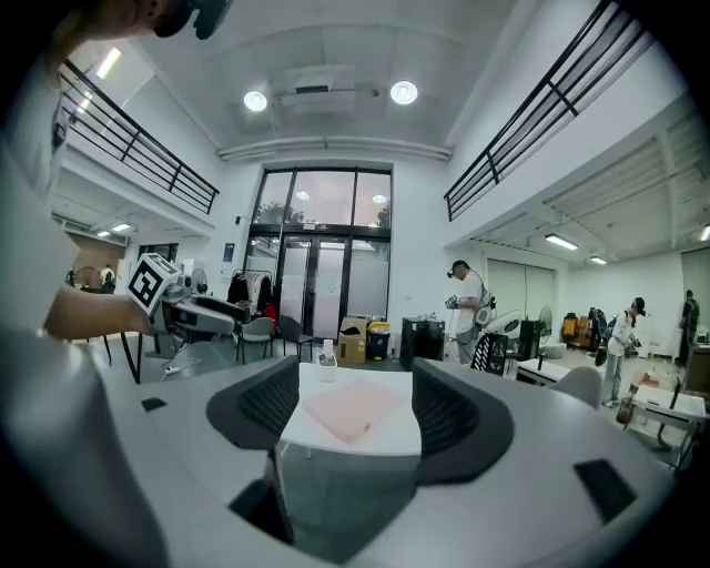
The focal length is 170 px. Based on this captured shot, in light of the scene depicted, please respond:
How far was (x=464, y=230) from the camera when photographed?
105.43 inches

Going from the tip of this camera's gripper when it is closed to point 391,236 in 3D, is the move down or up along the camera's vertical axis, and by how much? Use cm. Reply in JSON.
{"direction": "up", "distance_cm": 98.4}

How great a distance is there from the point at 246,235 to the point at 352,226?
2.64 m

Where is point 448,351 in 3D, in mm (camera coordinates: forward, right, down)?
(2578, 1619, 1278)

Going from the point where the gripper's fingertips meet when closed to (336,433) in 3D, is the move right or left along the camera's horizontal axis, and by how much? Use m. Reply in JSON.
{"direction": "left", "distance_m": 0.054}

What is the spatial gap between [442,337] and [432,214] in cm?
269.8

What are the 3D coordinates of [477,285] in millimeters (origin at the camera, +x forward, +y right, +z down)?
(1614, 1340, 85)

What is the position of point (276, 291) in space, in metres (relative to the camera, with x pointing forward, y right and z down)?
(3.660, -1.830, 0.306)

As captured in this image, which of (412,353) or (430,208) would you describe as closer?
(412,353)

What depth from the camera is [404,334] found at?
9.072 feet

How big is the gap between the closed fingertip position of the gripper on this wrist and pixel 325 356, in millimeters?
829

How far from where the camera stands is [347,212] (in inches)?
152.01

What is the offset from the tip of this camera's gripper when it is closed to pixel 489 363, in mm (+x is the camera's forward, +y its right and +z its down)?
(431, 557, 299)

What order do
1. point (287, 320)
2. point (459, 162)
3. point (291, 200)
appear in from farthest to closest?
point (291, 200) > point (459, 162) > point (287, 320)

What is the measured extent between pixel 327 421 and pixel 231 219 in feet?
15.63

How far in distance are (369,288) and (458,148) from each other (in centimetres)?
392.9

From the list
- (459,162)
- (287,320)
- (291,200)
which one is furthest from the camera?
(291,200)

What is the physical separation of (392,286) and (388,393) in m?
2.85

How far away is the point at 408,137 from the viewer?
3313 millimetres

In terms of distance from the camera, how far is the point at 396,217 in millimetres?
3564

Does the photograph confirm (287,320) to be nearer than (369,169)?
Yes

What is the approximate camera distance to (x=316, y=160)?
3.75 metres

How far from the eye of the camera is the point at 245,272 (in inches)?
134.68

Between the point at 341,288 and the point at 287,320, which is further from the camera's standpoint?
the point at 341,288

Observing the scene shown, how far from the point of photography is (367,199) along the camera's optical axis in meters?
3.91

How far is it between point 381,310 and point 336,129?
176.03 inches

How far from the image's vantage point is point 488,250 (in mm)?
3462
